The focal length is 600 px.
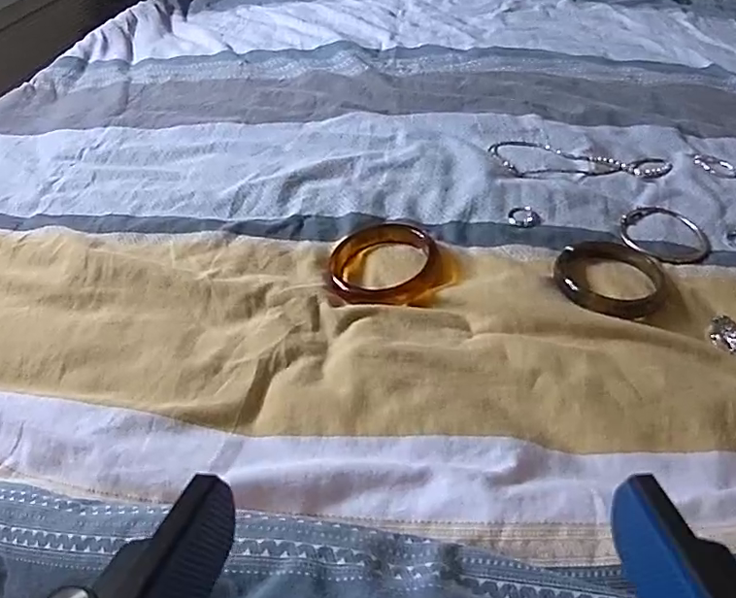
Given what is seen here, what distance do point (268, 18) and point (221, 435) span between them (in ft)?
2.884

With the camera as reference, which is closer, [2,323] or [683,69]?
[2,323]

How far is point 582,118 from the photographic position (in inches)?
21.44

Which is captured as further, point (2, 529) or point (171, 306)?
point (171, 306)

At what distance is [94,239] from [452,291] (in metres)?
0.301

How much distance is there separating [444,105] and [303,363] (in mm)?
362

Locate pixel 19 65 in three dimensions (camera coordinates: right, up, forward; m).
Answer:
(-1.063, 0.703, 1.480)

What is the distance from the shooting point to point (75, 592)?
7.1cm

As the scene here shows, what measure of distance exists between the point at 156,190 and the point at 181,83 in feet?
0.996

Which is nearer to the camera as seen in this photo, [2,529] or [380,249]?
[2,529]

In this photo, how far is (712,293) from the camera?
0.354 metres

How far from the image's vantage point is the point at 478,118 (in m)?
0.551

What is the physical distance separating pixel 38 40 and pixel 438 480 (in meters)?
1.879

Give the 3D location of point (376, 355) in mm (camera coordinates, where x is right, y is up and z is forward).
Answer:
(4, -32, 333)

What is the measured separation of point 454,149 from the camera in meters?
0.508

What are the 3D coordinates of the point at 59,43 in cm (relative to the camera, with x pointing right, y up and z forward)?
(-101.1, 82.4, 161.8)

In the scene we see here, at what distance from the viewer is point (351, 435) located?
29.9 centimetres

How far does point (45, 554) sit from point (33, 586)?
1.8cm

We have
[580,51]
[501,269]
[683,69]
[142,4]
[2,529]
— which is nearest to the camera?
[2,529]

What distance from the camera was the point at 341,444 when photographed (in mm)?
297

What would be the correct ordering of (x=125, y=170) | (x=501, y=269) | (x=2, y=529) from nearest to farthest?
1. (x=2, y=529)
2. (x=501, y=269)
3. (x=125, y=170)

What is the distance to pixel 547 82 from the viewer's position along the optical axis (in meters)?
0.628

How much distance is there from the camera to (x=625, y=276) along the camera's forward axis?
1.224 feet
